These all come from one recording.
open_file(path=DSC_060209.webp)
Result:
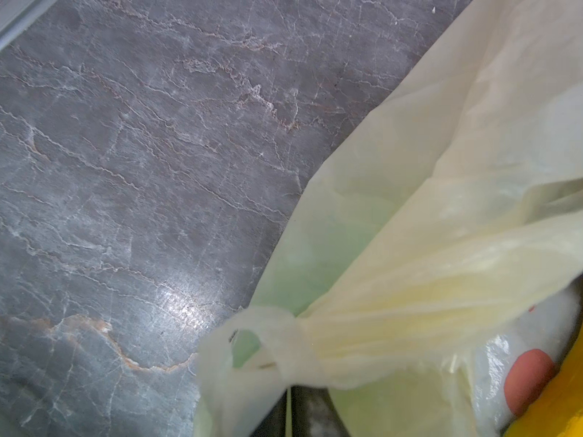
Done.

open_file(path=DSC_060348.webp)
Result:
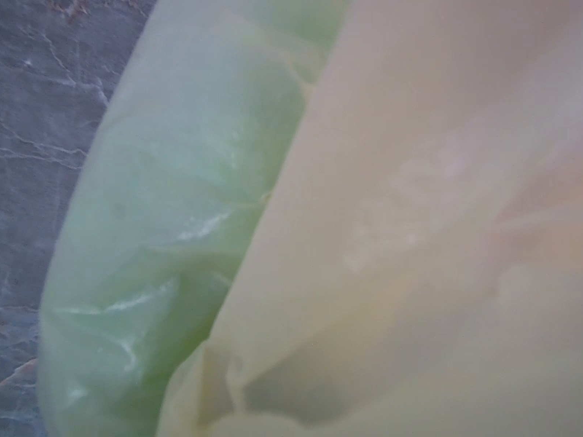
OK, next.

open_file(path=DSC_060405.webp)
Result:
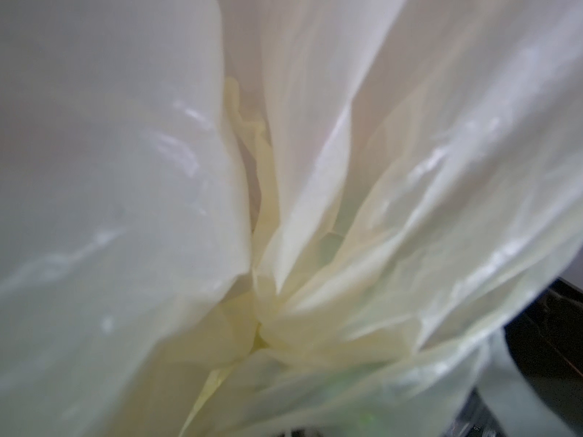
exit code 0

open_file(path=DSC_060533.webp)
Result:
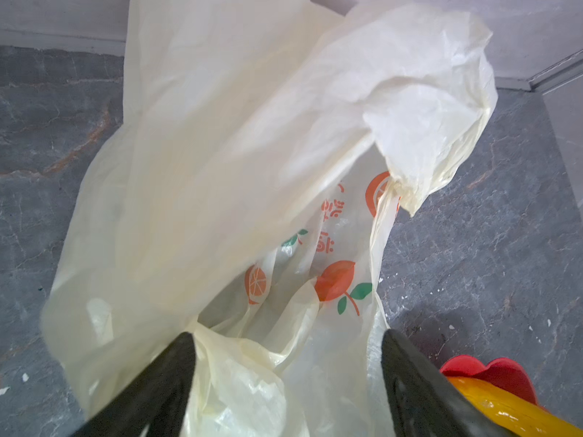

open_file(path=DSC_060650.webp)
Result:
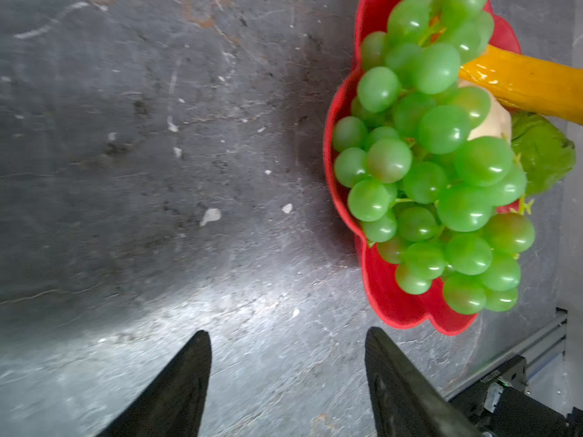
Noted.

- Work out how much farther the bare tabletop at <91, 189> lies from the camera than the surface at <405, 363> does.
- around 1.8 in
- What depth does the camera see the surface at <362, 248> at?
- around 5.7 in
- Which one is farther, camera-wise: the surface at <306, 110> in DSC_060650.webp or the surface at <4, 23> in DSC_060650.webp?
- the surface at <306, 110> in DSC_060650.webp
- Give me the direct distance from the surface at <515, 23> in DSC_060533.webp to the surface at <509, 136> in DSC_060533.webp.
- around 6.6 in
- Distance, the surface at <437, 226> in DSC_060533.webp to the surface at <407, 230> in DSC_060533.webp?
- around 2.2 in
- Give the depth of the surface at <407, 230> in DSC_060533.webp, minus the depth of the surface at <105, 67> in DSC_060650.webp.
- 8.3 in
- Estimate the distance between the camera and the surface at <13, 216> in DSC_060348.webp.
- around 3.8 in
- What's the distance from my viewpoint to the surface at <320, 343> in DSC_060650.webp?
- around 7.6 in
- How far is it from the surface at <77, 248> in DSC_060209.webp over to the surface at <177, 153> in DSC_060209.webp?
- around 3.1 in
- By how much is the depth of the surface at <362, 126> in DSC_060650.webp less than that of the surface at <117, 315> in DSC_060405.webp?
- 0.9 in
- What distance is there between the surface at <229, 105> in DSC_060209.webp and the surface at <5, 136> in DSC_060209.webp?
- around 5.3 in
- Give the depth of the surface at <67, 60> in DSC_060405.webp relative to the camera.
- around 5.6 in
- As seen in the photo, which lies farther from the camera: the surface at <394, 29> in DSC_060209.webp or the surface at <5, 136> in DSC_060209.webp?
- the surface at <394, 29> in DSC_060209.webp
